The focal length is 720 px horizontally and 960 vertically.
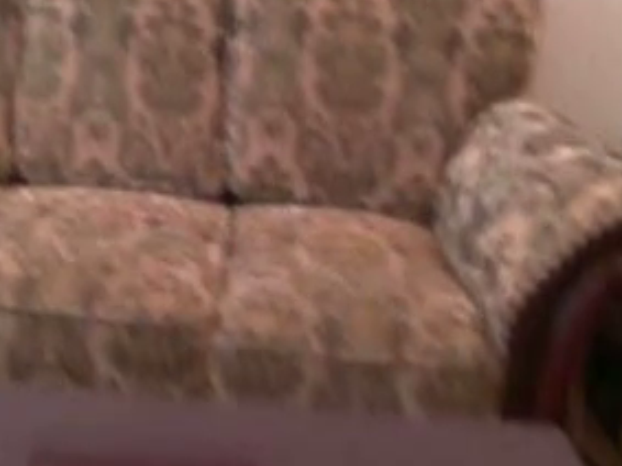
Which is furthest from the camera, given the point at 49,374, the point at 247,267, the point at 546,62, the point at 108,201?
the point at 546,62

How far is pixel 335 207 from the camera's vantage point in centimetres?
184.0

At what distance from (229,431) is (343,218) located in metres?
0.941

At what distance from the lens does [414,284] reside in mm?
1465

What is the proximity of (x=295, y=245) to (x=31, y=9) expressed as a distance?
0.835 m

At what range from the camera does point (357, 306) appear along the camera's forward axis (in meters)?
1.361

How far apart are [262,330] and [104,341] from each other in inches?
11.28

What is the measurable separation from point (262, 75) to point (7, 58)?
654mm

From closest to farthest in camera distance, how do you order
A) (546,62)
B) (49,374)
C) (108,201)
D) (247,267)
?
(49,374), (247,267), (108,201), (546,62)

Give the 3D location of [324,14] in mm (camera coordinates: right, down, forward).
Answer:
(26, -401, 1808)

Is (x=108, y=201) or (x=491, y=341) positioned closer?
(x=491, y=341)

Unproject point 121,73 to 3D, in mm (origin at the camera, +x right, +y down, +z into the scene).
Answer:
(-483, -302, 1804)

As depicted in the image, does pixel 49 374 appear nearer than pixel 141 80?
Yes

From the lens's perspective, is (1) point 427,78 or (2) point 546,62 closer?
(1) point 427,78

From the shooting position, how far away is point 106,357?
126.1cm

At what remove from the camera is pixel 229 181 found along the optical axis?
1.840 meters

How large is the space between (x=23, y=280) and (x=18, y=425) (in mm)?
486

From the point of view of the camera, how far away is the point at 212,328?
4.226ft

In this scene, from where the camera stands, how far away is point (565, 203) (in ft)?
4.365

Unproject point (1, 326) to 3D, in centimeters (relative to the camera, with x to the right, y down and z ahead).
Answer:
(-56.4, 12.6, 124.6)

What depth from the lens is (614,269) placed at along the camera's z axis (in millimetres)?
1311

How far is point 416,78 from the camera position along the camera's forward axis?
1.828m

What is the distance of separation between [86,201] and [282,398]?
0.691 metres
